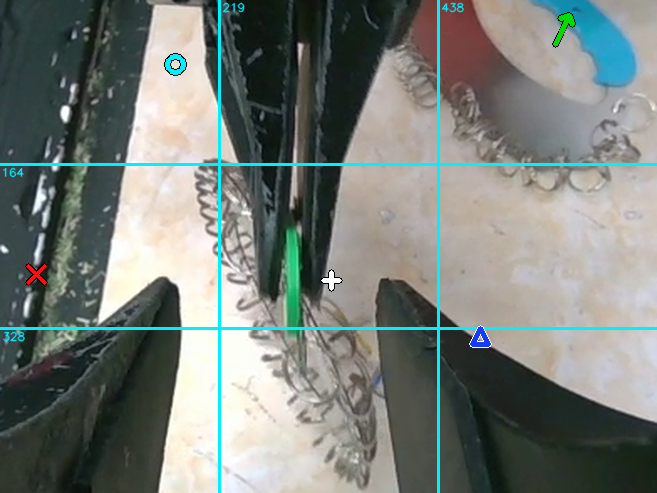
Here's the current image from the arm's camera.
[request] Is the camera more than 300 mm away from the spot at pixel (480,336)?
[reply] yes
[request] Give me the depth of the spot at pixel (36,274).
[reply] 388 mm
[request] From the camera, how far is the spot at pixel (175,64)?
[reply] 426 mm
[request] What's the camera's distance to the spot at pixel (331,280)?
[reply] 386 mm
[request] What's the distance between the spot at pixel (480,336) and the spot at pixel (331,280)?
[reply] 90 mm
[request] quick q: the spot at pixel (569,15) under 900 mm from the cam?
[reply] yes
